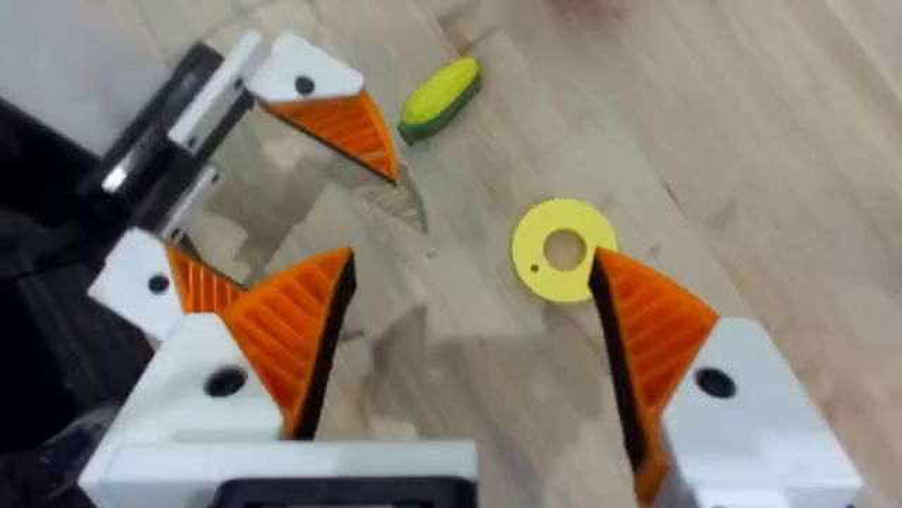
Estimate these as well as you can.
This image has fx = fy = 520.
The vegetable at 440,93, length end to end?
[A] 63.1 centimetres
[B] 9.4 centimetres
[C] 33.4 centimetres
[D] 17.7 centimetres
-> [B]
Need depth of the vegetable at 440,93 from the camera.
[A] 43.5 centimetres
[B] 29.6 centimetres
-> [A]
In the real world, how wide is the vegetable at 440,93?
[A] 5.6 centimetres
[B] 3.9 centimetres
-> [B]
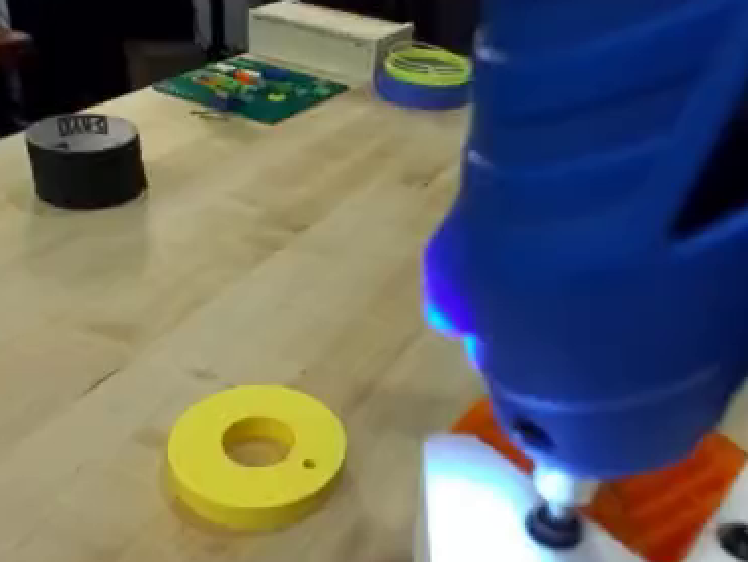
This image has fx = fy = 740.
Need depth of the black tape roll at 86,159 from the camera.
[A] 15.3 centimetres
[B] 8.0 centimetres
[C] 55.7 centimetres
[D] 29.2 centimetres
-> [C]
In the real world, how wide is the black tape roll at 86,159?
[A] 8.2 centimetres
[B] 14.8 centimetres
-> [A]
